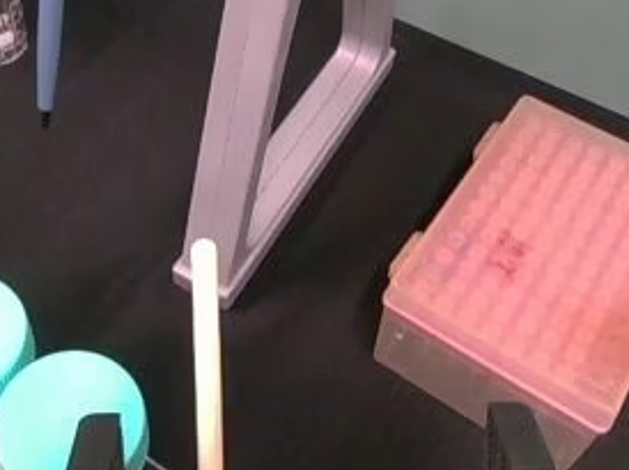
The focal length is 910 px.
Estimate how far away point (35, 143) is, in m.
0.414
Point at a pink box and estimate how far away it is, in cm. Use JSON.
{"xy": [536, 290], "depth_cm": 31.5}
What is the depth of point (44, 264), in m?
0.370
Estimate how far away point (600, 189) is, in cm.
34.5
